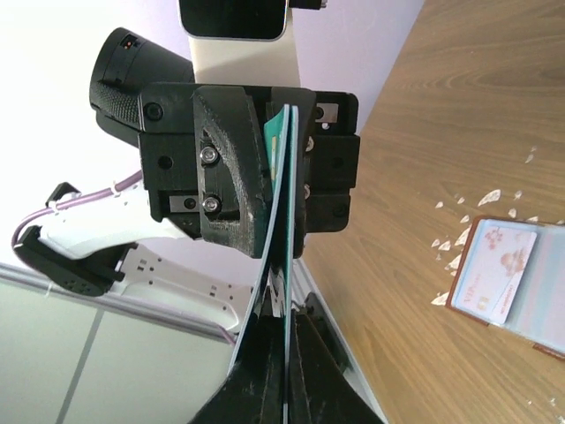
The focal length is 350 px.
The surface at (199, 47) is 0.311 m above the table.
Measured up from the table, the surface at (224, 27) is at 0.305 m.
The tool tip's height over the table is 0.257 m.
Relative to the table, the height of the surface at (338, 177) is 0.229 m.
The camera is 0.295 m above the table.
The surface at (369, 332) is 0.000 m above the table.
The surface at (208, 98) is 0.300 m above the table.
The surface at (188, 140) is 0.302 m above the table.
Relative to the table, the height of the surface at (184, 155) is 0.301 m.
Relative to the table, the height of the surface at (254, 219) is 0.277 m.
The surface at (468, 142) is 0.000 m above the table.
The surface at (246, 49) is 0.294 m above the table.
